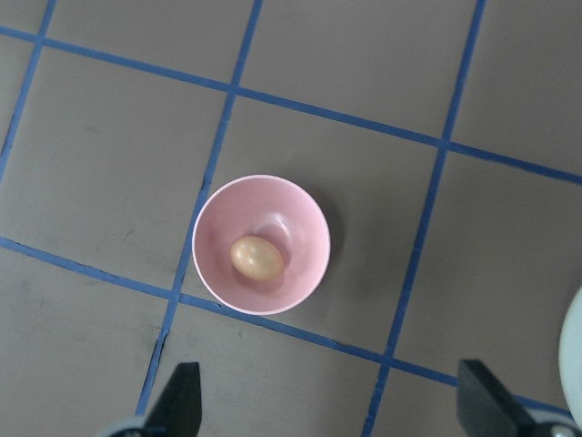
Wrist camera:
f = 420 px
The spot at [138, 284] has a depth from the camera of 47.4 cm.
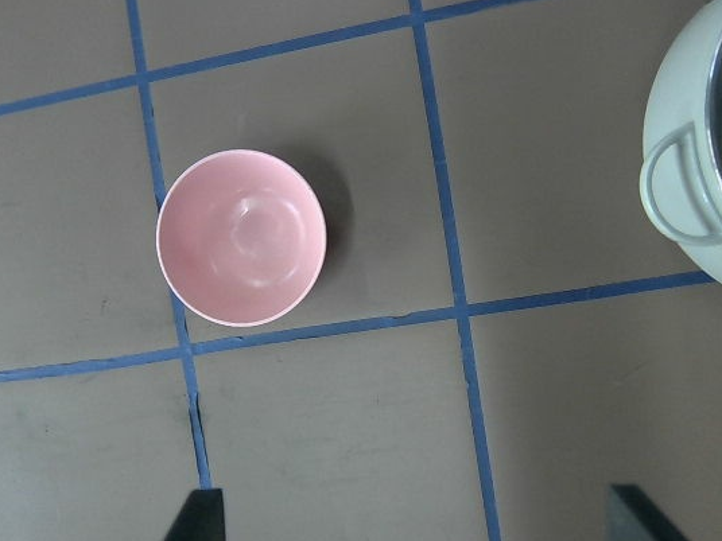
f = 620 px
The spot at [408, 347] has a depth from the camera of 51.5 cm.
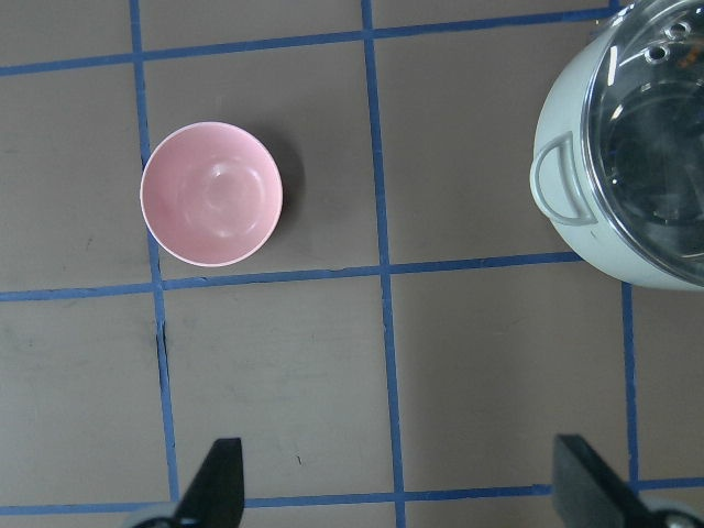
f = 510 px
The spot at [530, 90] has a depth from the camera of 51.0 cm.
